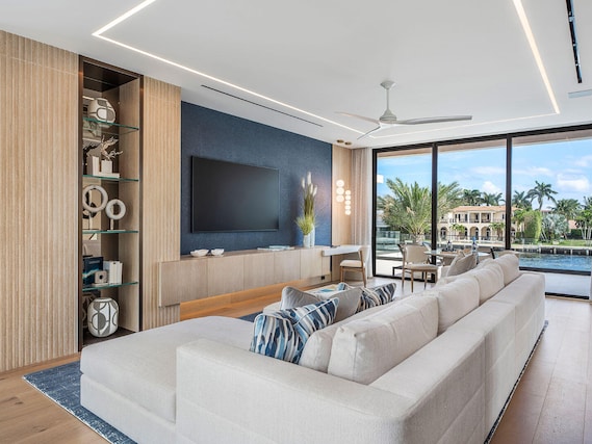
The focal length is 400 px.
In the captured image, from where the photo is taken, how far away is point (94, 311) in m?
3.72

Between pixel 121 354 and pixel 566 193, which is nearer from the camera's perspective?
pixel 121 354

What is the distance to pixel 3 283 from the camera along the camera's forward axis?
2973 mm

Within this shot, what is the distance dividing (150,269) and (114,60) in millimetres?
1989

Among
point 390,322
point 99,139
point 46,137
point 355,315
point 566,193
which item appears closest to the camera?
point 390,322

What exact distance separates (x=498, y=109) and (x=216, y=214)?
3.82m

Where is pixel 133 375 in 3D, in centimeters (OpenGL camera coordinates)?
(-81, -77, -200)

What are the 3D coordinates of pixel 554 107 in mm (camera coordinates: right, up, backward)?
(3145, 1397, -5044)

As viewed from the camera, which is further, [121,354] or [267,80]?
[267,80]

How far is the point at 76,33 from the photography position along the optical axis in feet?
10.0

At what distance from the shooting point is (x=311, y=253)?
6227 mm

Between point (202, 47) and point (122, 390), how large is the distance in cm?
266

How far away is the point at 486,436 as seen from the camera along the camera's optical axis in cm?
211

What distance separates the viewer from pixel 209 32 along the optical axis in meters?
3.08

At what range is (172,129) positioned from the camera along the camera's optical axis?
4222 mm

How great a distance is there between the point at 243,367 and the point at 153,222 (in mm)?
2875

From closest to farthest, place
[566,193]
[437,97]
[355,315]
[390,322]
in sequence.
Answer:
[390,322] → [355,315] → [437,97] → [566,193]

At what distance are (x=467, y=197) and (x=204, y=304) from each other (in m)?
4.79

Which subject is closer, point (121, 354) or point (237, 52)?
point (121, 354)

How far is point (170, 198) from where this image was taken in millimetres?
4206

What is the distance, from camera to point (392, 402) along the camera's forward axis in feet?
4.07

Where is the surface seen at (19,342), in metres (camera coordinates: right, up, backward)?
(-2.15, -0.94, -3.06)

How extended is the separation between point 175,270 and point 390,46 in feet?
9.63
